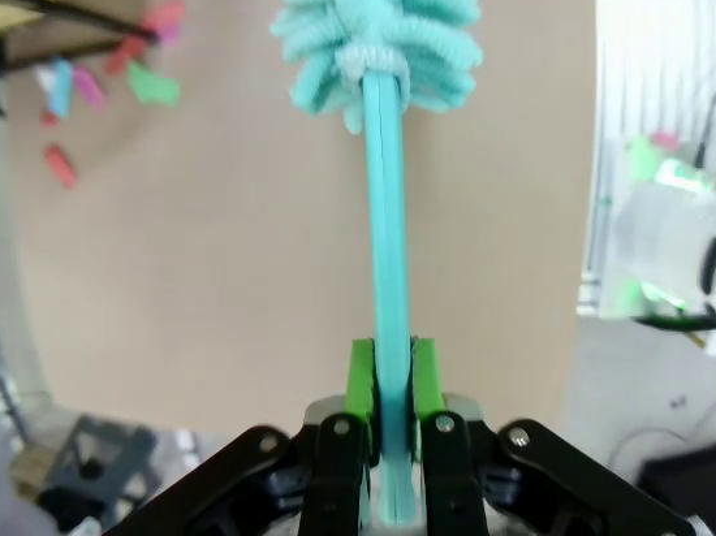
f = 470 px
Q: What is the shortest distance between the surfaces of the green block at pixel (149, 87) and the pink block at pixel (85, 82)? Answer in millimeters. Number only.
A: 31
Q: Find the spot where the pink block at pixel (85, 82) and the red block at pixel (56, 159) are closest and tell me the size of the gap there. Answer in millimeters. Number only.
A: 56
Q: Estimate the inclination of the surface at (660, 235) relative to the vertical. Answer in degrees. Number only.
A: 4
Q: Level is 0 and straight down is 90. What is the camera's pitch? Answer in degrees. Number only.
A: 72
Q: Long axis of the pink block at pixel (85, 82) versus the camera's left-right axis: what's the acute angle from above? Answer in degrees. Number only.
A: 50
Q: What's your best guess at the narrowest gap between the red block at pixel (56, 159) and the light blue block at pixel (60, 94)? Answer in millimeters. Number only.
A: 28
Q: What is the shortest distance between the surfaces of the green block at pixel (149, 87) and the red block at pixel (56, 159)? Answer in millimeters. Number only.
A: 102
